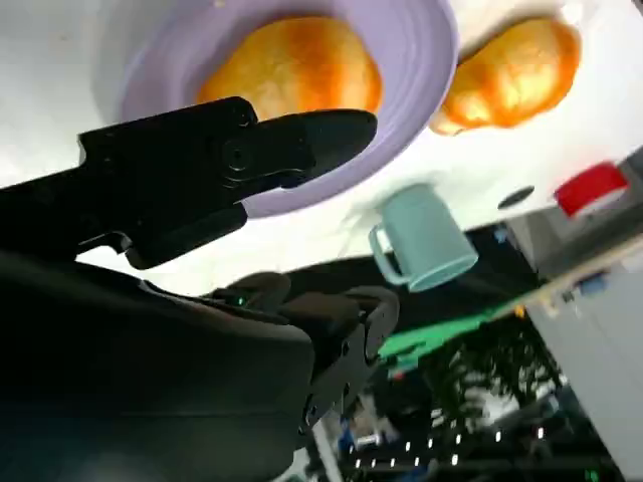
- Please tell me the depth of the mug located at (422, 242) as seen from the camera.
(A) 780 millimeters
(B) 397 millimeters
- (B)
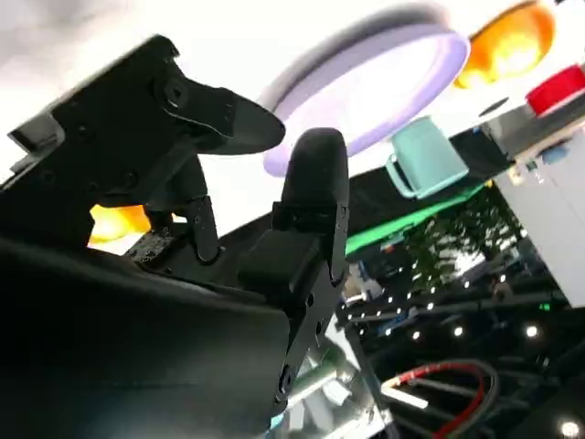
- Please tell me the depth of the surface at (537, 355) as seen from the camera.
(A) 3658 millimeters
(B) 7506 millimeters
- (A)
